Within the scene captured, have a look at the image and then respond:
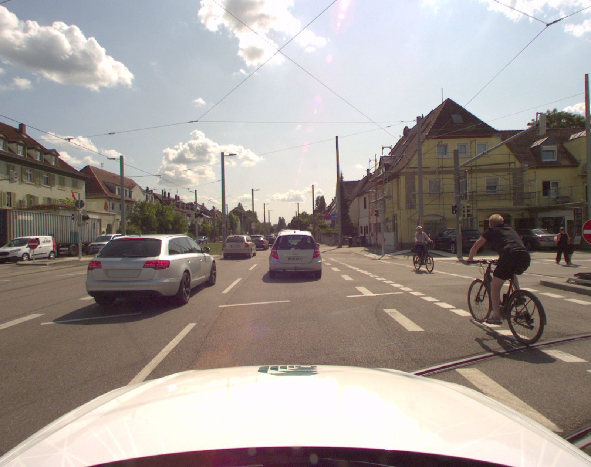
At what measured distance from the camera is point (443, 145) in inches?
1112

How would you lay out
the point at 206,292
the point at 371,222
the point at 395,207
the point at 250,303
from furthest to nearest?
the point at 371,222 > the point at 395,207 > the point at 206,292 > the point at 250,303

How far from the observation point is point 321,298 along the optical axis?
26.1 ft

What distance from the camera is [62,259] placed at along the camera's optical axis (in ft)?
70.9

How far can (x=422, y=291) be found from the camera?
8.78 m

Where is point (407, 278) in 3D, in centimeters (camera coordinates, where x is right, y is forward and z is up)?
(347, 1130, -138)

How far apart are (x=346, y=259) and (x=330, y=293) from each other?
12638 millimetres

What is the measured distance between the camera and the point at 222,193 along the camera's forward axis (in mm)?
31811

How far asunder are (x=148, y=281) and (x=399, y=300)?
502 centimetres

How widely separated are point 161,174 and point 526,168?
27.8 metres

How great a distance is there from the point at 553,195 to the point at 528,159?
3420mm

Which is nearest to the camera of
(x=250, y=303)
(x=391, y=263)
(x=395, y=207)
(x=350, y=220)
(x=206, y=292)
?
(x=250, y=303)

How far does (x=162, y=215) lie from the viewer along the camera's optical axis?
69244 millimetres

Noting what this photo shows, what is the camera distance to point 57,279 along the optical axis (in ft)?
40.3

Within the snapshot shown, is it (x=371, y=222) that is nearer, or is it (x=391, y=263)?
(x=391, y=263)

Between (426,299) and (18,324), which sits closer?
(18,324)

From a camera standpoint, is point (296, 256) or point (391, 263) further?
point (391, 263)

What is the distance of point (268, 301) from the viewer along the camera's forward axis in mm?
7495

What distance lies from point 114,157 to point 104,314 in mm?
29466

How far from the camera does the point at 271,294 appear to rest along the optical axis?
326 inches

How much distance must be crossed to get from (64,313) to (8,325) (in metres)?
0.90

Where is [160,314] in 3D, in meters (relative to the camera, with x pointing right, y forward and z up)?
(-2.44, 6.39, -1.44)

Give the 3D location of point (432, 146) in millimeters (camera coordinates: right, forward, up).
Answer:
(10985, 29292, 6905)
